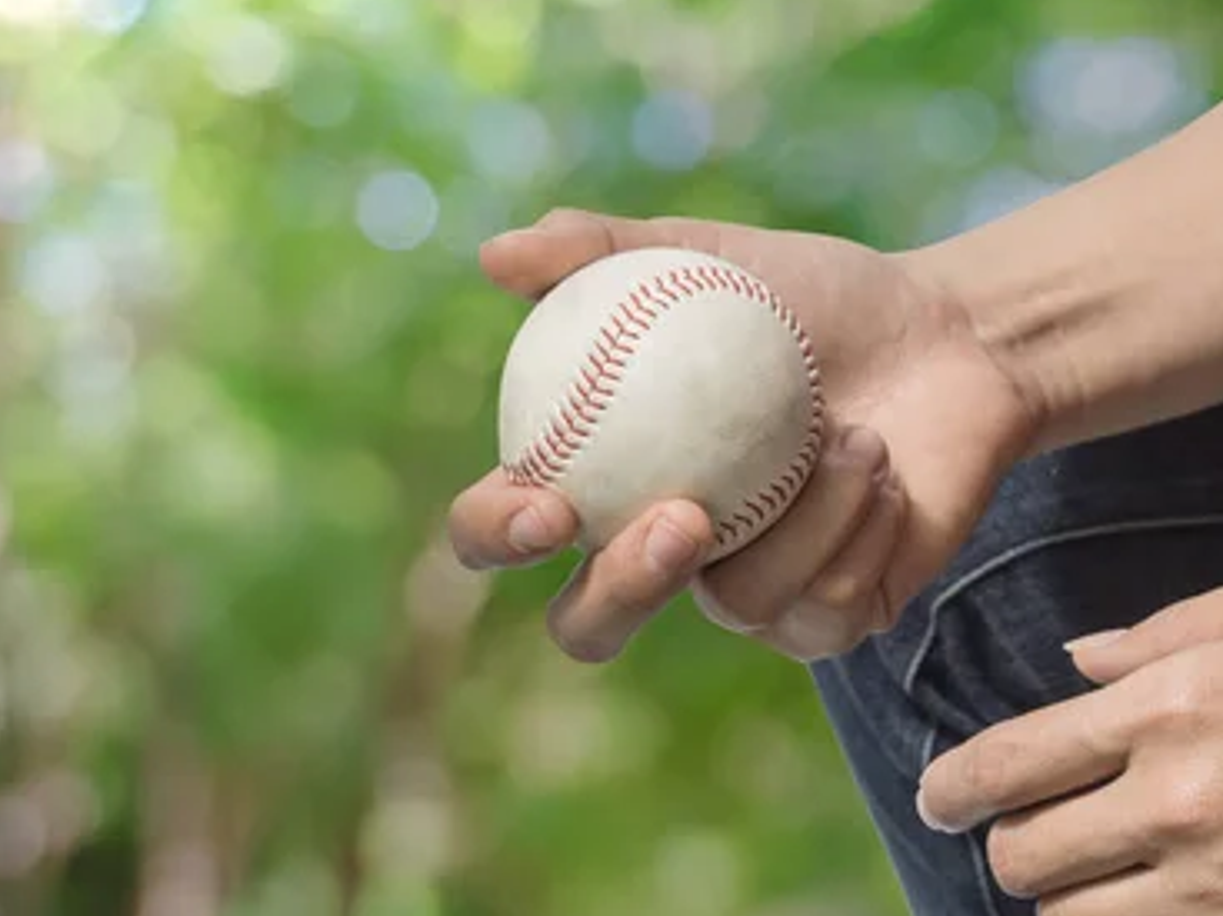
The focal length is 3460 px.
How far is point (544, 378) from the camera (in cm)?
81.0
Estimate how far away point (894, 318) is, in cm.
84.4
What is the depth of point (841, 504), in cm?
79.5
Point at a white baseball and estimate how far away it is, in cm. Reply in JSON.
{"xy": [661, 394], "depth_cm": 80.1}
